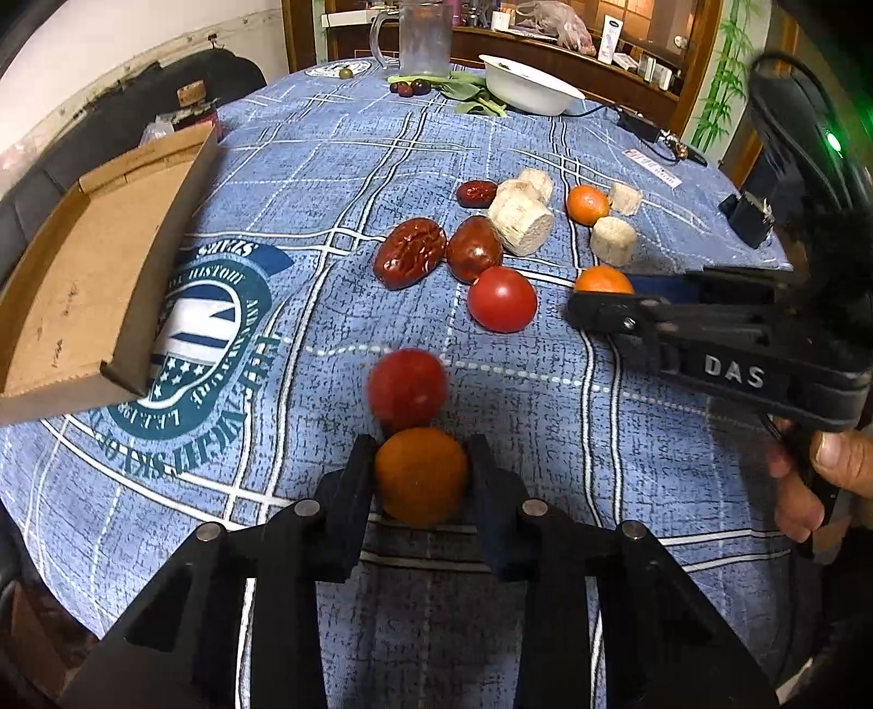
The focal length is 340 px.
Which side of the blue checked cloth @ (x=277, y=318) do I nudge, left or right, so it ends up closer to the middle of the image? left
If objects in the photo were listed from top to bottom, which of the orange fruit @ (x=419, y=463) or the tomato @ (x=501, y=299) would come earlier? the tomato
